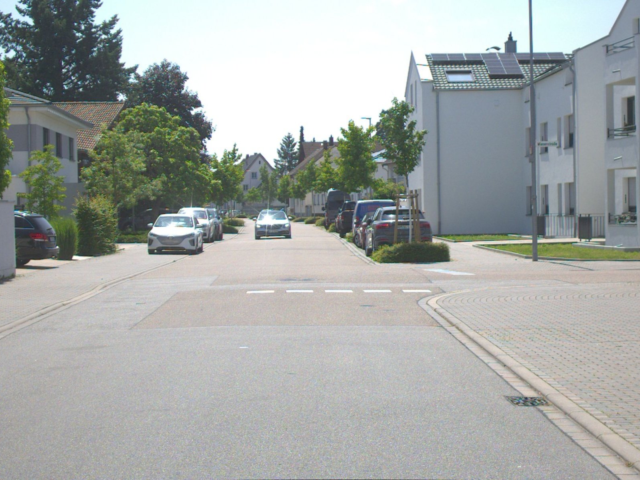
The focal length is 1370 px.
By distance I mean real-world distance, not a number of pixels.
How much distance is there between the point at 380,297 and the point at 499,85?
47073 mm

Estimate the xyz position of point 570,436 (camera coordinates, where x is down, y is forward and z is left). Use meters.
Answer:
(1.33, 9.33, -1.70)

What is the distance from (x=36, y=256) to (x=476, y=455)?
1166 inches

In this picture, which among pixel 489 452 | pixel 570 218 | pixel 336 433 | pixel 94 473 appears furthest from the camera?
pixel 570 218

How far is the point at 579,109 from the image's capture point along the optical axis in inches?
2290

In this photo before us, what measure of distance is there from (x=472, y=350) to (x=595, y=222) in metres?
35.6

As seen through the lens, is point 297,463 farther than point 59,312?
No

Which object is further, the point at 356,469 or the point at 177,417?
the point at 177,417

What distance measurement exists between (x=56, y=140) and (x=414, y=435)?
56730mm

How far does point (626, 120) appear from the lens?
4995 cm

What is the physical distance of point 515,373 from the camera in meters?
12.9

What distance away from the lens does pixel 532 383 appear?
1216cm

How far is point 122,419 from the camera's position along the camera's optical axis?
10.1m

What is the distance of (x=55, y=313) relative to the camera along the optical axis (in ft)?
69.4

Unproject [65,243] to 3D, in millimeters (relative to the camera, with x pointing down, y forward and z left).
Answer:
(97, 37140, 6877)

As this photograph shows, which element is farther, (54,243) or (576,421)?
(54,243)

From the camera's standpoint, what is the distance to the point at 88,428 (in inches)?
384

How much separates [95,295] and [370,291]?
5.15 meters

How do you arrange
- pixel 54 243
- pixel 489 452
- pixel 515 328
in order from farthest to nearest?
pixel 54 243 > pixel 515 328 > pixel 489 452

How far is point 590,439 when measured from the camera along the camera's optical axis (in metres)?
9.22

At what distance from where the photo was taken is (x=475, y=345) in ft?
50.8

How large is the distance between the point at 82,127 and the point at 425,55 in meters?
18.7

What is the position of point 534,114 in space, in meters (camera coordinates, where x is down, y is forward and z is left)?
(-6.23, 68.42, -10.71)
